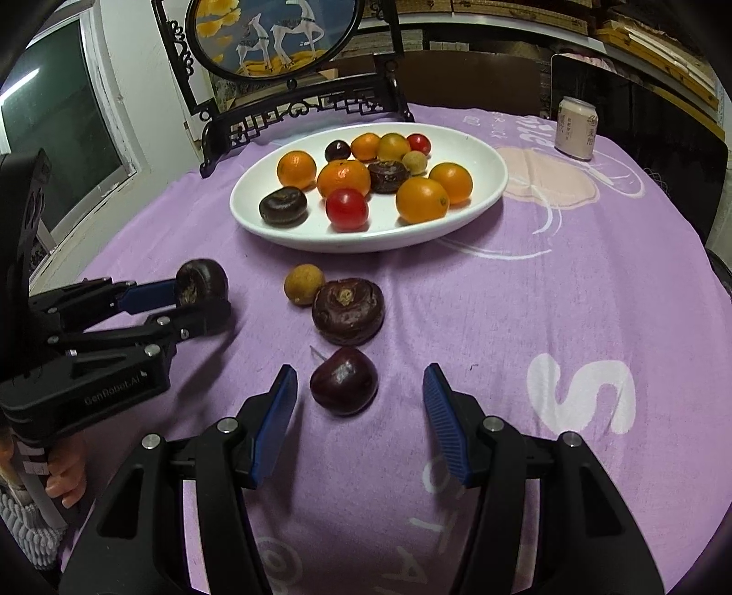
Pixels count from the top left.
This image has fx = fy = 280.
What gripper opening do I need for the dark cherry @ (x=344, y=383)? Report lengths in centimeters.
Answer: 3.0
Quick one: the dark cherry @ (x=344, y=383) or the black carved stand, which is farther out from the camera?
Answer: black carved stand
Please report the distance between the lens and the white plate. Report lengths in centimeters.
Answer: 23.9
